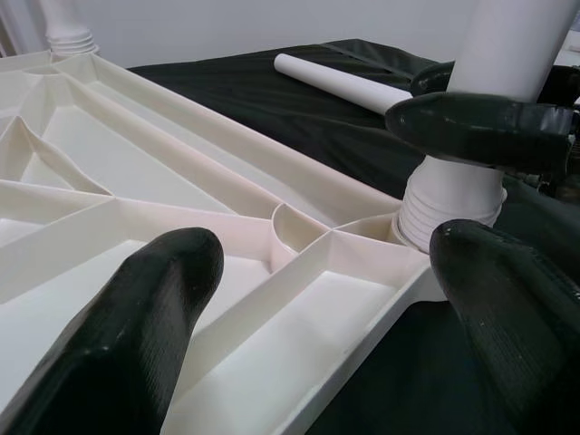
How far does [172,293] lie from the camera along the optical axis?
0.239 feet

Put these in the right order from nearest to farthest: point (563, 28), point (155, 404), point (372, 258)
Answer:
point (155, 404), point (563, 28), point (372, 258)

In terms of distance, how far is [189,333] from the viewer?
0.084 m

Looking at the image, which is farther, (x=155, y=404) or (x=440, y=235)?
(x=440, y=235)

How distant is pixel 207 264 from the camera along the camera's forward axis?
0.297 feet

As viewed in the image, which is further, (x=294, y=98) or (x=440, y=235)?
(x=294, y=98)

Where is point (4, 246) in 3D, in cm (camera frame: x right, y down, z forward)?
(-12.9, 1.3, 16.3)

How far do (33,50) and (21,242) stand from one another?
376 mm

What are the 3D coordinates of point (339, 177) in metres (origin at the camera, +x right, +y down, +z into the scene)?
(0.030, -0.026, 0.237)

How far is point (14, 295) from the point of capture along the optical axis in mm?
168

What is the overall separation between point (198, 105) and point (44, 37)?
0.835 feet

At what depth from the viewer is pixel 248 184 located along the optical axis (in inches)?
8.93

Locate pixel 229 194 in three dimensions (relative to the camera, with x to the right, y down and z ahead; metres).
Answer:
(-0.041, -0.015, 0.238)

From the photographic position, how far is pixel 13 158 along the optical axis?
252mm

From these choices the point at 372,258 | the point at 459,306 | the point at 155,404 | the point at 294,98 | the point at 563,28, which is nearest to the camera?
the point at 155,404

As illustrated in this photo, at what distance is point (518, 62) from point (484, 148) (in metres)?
0.037

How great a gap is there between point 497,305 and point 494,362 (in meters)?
0.011

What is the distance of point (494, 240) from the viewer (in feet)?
0.262

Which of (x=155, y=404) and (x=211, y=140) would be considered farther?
(x=211, y=140)

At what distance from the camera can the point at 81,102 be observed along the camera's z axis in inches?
14.16

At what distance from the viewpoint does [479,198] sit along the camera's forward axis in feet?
0.542

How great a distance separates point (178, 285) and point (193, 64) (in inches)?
20.76

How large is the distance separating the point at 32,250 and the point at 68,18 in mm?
337
